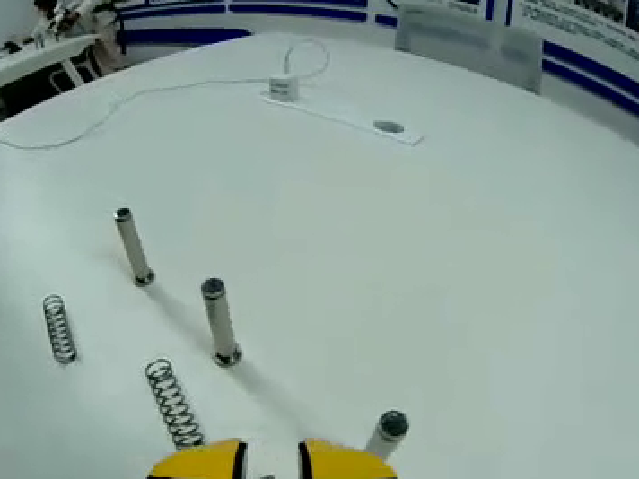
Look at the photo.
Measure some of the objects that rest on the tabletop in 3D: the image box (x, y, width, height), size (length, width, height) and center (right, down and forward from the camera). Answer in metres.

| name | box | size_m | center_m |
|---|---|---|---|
| metal pin | [201, 278, 41, 90] | [0.013, 0.009, 0.058] | [-0.050, 0.045, 0.186] |

